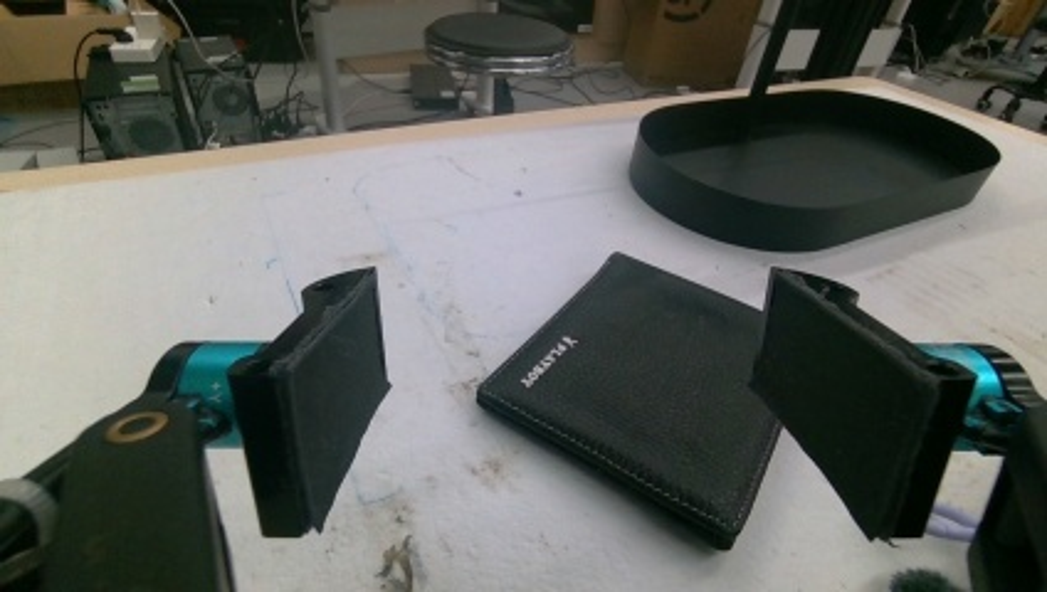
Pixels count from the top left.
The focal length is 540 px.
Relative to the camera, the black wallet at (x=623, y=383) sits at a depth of 8 inches.
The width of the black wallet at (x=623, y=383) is 4 inches.
